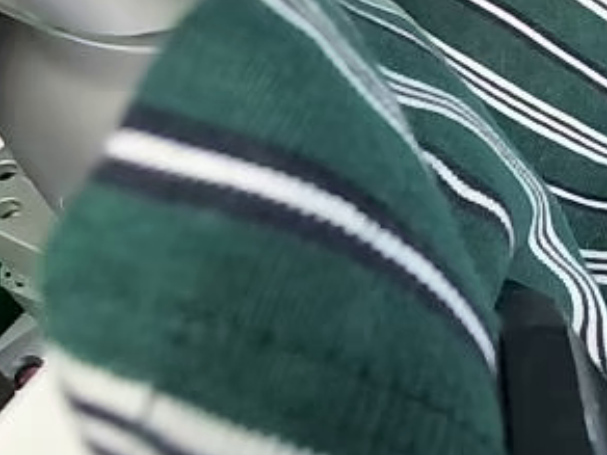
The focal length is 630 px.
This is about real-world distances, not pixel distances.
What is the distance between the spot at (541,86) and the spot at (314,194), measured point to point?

Approximately 10.1 cm.

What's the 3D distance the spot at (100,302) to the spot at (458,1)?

Approximately 11.3 cm.

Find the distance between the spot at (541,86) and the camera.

Approximately 14.4 cm.

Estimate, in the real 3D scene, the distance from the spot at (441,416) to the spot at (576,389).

Approximately 1.5 cm.

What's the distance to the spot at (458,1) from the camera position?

Approximately 14.9 cm.

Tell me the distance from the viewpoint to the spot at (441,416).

Approximately 5.8 cm.

